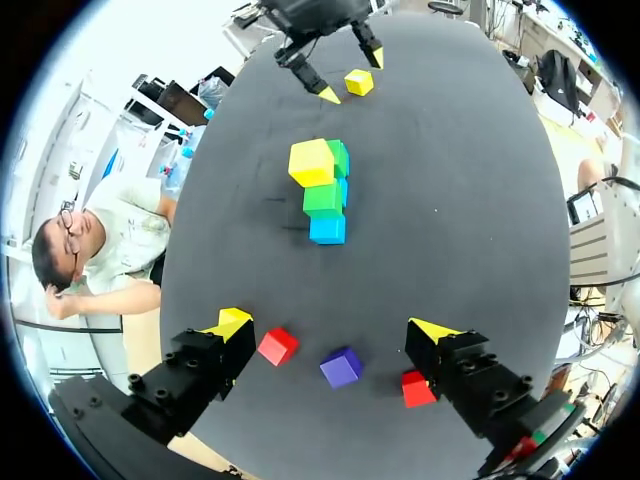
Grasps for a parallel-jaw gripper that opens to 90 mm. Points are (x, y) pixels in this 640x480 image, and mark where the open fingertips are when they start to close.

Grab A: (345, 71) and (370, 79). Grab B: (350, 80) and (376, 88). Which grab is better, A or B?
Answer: B

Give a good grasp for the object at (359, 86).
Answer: [[342, 82], [378, 92]]

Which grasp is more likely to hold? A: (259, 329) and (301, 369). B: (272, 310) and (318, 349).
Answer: A

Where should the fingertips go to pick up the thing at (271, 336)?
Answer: [[259, 356], [309, 332]]

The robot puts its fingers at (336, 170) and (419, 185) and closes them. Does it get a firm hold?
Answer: No

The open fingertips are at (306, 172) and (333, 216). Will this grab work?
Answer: No

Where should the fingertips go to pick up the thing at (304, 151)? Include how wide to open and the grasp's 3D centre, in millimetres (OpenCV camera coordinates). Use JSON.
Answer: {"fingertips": [[292, 196], [348, 190]], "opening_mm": 55, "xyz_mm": [-9, -46, 185]}

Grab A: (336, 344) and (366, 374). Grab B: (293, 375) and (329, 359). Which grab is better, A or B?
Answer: A

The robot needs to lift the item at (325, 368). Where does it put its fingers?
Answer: [[319, 373], [372, 353]]

